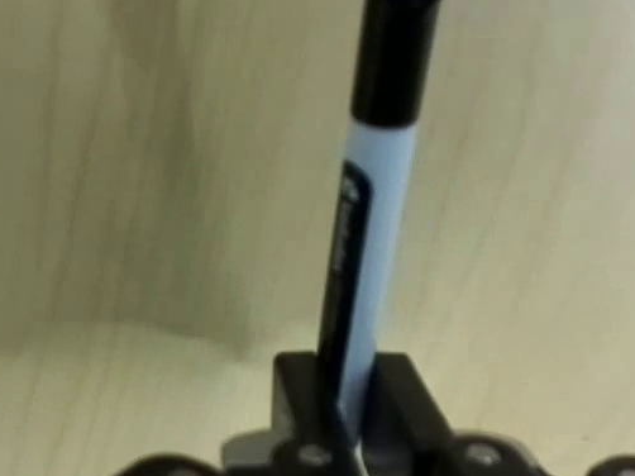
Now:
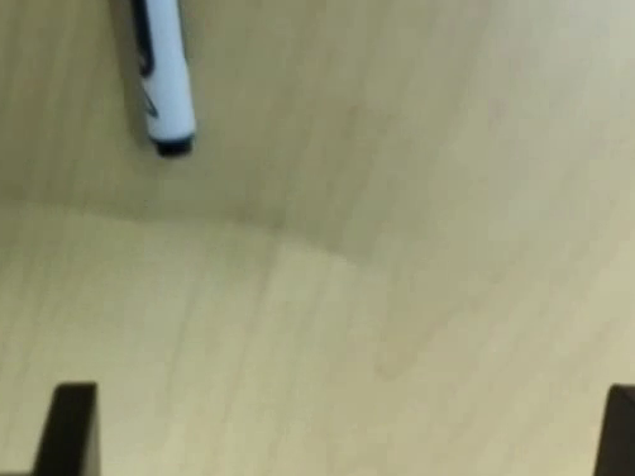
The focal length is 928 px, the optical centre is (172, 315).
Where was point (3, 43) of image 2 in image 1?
[66, 205]
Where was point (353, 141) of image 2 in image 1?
[432, 291]
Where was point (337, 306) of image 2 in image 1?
hidden
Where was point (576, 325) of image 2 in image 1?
out of view
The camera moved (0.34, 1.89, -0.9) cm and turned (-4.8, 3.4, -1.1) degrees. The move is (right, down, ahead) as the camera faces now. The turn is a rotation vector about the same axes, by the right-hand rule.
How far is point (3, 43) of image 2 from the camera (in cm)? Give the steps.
Same point in image 1: (66, 205)
Lens distortion: small
With the camera's turn undone = (66, 205) rotated by (4.8, -3.4, 1.1) degrees = (11, 121)
Disparity in y = 121 - 43 = 78 px
Pixels from centre = 121 - 315 = -194 px
Depth = (focal length × move down - pixels from centre × move ahead) / disparity = (928 × 1.89 - (-194) × (-0.9)) / 78 = (1753.92 - 174.6) / 78 = 1579.32 / 78 = 20.2 cm
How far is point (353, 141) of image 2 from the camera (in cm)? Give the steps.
Same point in image 1: (432, 291)
Lens distortion: small
With the camera's turn undone = (432, 291) rotated by (4.8, -3.4, 1.1) degrees = (376, 218)
Disparity in y = 218 - 141 = 77 px
Pixels from centre = 218 - 315 = -97 px
Depth = (focal length × move down - pixels from centre × move ahead) / disparity = (928 × 1.89 - (-97) × (-0.9)) / 77 = (1753.92 - 87.3) / 77 = 1666.62 / 77 = 21.6 cm
